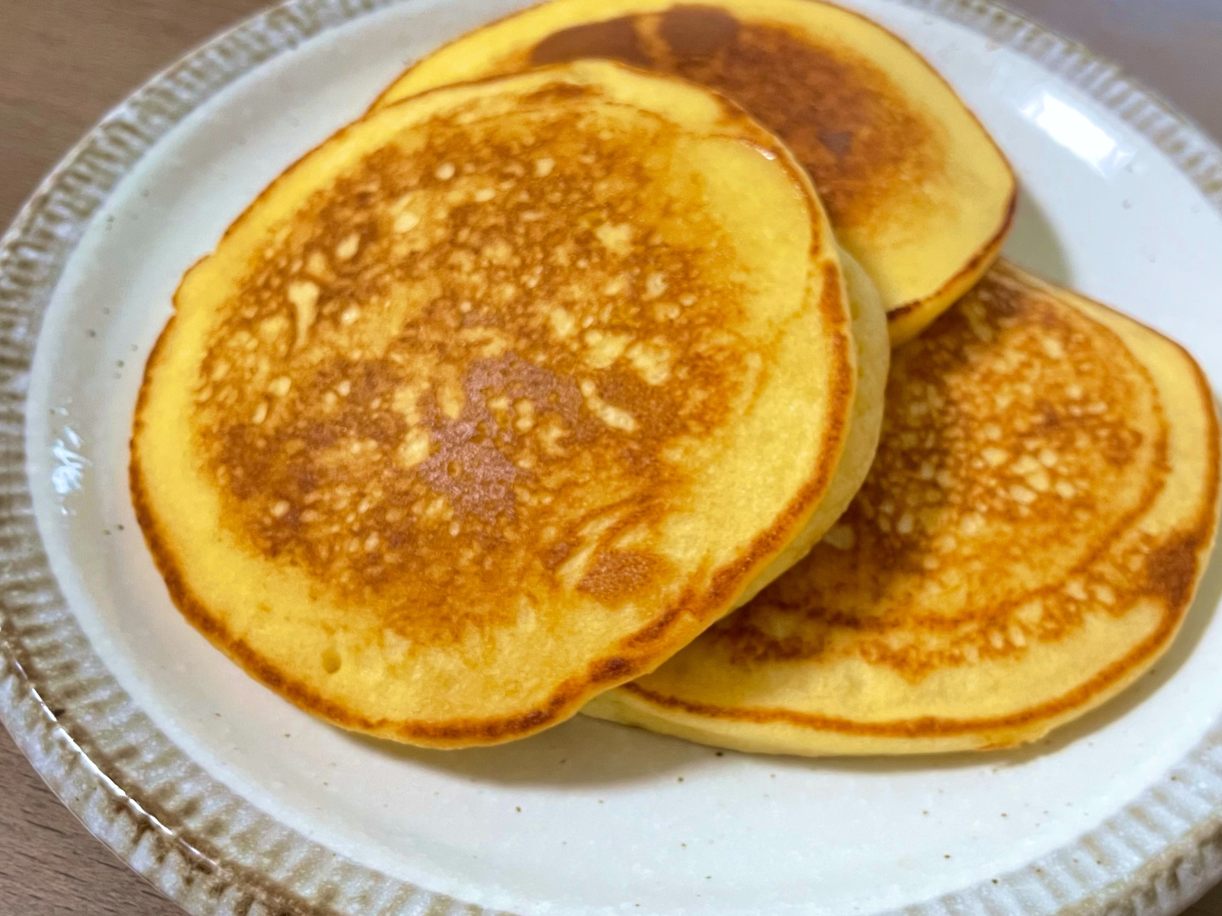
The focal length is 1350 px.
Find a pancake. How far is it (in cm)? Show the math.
Pixel: (499, 401)
Opposite edges: (175, 602), (816, 206)
Span in pixels = sqrt((816 - 175)^2 + (602 - 206)^2) = 753 px
Real span: about 11.6 cm
Distance = focal length * real span / span in pixels = 1350 * 11.6 / 753 = 20.8 cm
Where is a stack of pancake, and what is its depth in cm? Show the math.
Pixel: (666, 405)
Opposite edges: (148, 363), (1218, 455)
Span in pixels = sqrt((1218 - 148)^2 + (455 - 363)^2) = 1074 px
Real span: about 16.9 cm
Distance = focal length * real span / span in pixels = 1350 * 16.9 / 1074 = 21.2 cm
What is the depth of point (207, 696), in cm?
20.4
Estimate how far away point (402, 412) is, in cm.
21.0
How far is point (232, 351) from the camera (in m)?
0.23
